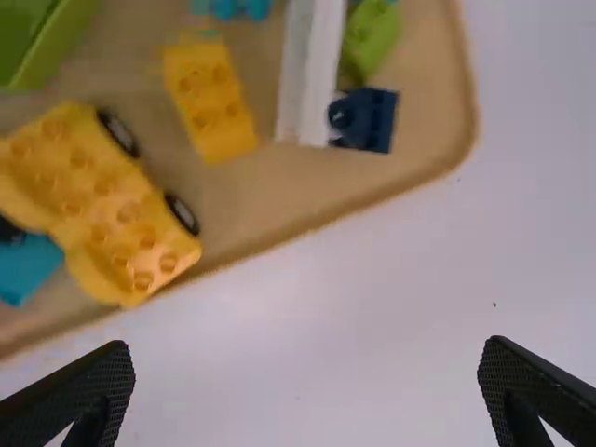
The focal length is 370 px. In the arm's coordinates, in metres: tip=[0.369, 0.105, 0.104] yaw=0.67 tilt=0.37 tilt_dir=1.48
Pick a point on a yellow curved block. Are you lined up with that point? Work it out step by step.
Yellow curved block: at (71, 186)
Where the gripper would land: (250, 244)
Gap right in the image ≈ -0.086 m
Gap up in the image ≈ 0.038 m
Image right, in the arm's axes = (cos(yaw), sin(yaw)) = (cos(0.67), sin(0.67)) = (0.784, 0.621)
Image up, in the arm's axes = (-sin(yaw), cos(yaw)) = (-0.621, 0.784)
Move = gap right × image right + gap up × image up = -0.086 × (0.784, 0.621) + 0.038 × (-0.621, 0.784) = (-0.091, -0.024) m
Goal = tip + move = (0.369, 0.105) + (-0.091, -0.024) = (0.278, 0.081) m
Distance to move = √((-0.091)² + (-0.024)²) = 0.094 m
Lined up (within 0.02 m)? 0.094 ≥ 0.02, so no
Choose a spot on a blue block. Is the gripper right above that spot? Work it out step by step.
Blue block: at (363, 116)
Where the gripper would land: (250, 244)
Gap right in the image ≈ 0.054 m
Gap up in the image ≈ 0.072 m
Image right, in the arm's axes = (cos(yaw), sin(yaw)) = (cos(0.67), sin(0.67)) = (0.784, 0.621)
Image up, in the arm's axes = (-sin(yaw), cos(yaw)) = (-0.621, 0.784)
Move = gap right × image right + gap up × image up = 0.054 × (0.784, 0.621) + 0.072 × (-0.621, 0.784) = (-0.002, 0.090) m
Goal = tip + move = (0.369, 0.105) + (-0.002, 0.090) = (0.367, 0.195) m
Distance to move = √((-0.002)² + 0.090²) = 0.090 m
Lined up (within 0.02 m)? 0.090 ≥ 0.02, so no
